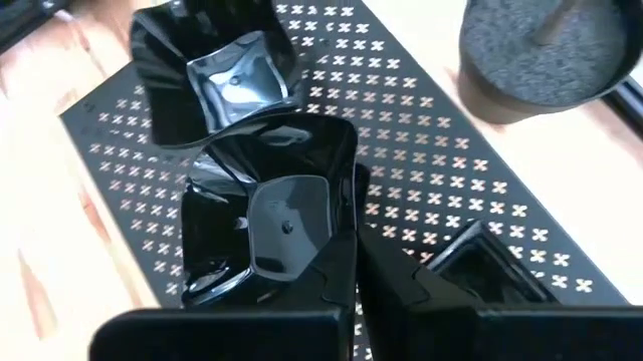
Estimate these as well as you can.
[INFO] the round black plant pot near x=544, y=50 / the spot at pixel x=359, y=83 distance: 152 millimeters
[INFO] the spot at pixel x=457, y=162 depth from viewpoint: 185 millimeters
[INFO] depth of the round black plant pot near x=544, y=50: 241 millimeters
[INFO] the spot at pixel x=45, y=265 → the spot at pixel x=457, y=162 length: 447 millimeters
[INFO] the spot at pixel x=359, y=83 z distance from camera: 202 millimeters
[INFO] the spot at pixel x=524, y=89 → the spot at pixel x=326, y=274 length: 236 millimeters
